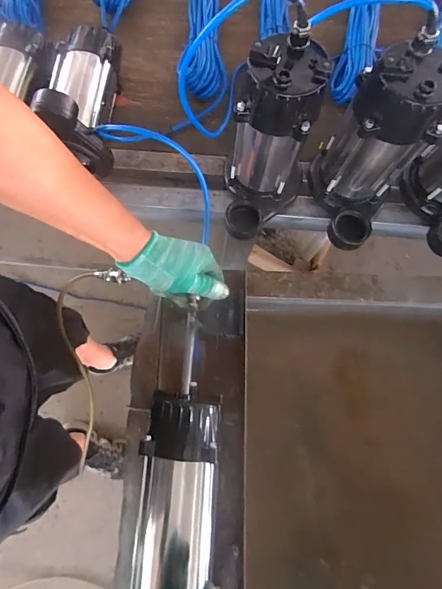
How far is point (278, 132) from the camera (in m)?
0.420
